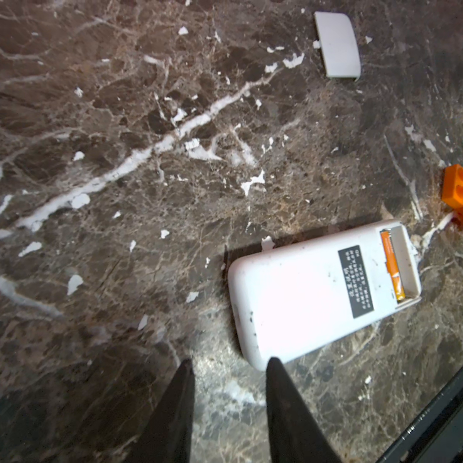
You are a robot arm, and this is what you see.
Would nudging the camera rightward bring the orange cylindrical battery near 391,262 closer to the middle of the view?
yes
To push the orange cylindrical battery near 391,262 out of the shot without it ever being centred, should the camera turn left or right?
left
